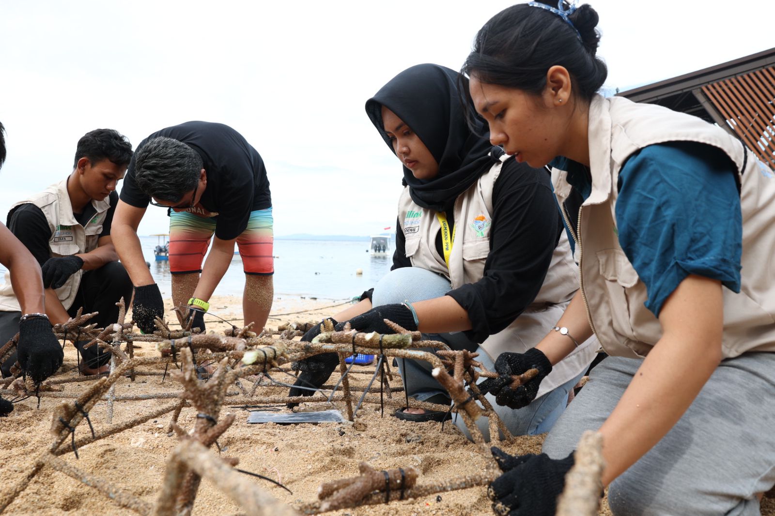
The eyeglasses @ (178, 207) sits deeper in the scene than the black glove @ (313, 366), by 0.45 meters.
Looking at point (553, 347) and the black sandal, what sits nearer the lens is point (553, 347).
Comparing point (668, 204) with point (456, 172), the object at greater depth is point (456, 172).
The yellow lanyard lies at roughly 1.41 meters from the camera.
The estimated depth of point (437, 192) from the camera is 1.36 meters.
Measured point to point, the black sandal @ (422, 416) and point (456, 172) are 0.53 meters apart.
The distance from the eyeglasses @ (178, 207) to the black glove @ (313, 366) is 0.73 meters.
